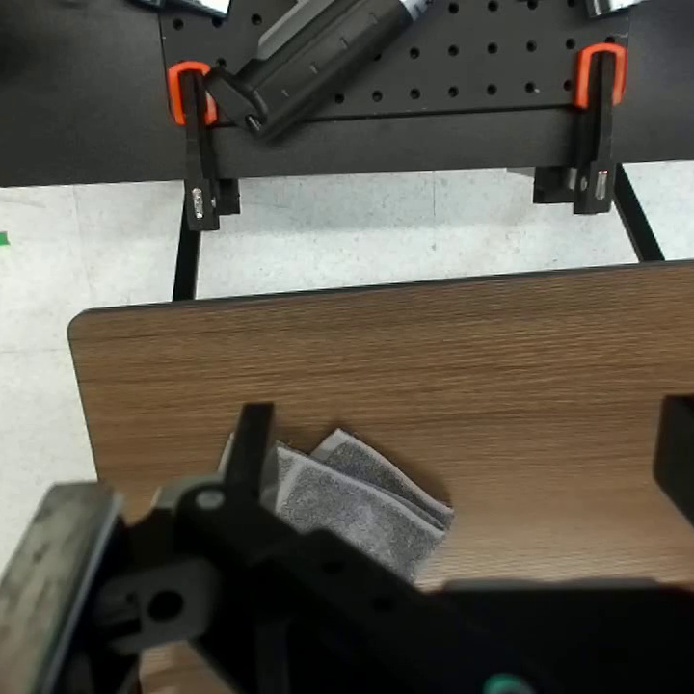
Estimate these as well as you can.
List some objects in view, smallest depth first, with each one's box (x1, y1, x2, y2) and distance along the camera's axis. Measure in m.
- black handheld tool: [207, 0, 431, 139]; 0.465 m
- black orange clamp: [570, 43, 627, 215]; 0.476 m
- black perforated board: [160, 0, 628, 120]; 0.481 m
- black orange clamp: [167, 61, 239, 231]; 0.481 m
- gray cloth: [310, 429, 453, 529]; 0.575 m
- gray cloth: [276, 444, 445, 581]; 0.582 m

